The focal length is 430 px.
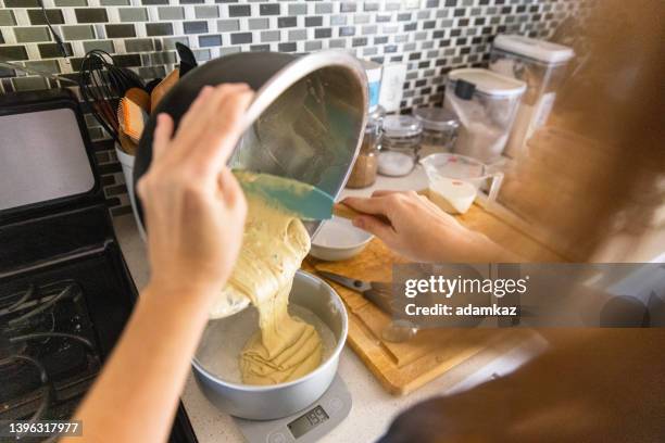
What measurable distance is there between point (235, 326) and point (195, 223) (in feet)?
1.31

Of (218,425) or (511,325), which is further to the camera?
(511,325)

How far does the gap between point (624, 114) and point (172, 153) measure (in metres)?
0.30

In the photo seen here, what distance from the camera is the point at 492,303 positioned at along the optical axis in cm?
65

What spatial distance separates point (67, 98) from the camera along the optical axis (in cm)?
64

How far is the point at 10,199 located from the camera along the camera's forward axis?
64cm

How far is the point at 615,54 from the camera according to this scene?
28cm

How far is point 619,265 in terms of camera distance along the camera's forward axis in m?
0.43

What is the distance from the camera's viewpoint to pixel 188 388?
546mm

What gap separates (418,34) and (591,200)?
0.80 meters

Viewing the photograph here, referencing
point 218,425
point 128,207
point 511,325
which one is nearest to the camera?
point 218,425

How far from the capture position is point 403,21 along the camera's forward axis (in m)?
0.96

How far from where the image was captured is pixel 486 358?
2.00 feet

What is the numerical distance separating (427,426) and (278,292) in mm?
229

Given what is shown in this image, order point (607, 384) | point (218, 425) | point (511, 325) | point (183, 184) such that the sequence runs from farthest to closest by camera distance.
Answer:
1. point (511, 325)
2. point (218, 425)
3. point (607, 384)
4. point (183, 184)

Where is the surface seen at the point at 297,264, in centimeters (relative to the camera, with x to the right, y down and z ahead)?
(-4, 5, 53)

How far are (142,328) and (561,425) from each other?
313 millimetres

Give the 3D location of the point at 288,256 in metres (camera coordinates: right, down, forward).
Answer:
(-0.05, 0.04, 0.51)

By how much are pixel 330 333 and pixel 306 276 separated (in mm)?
90

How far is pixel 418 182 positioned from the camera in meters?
1.01

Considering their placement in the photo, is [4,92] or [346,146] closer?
[346,146]

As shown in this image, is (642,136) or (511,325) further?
(511,325)

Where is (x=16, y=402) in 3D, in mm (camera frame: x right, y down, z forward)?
(-357, 205, 487)
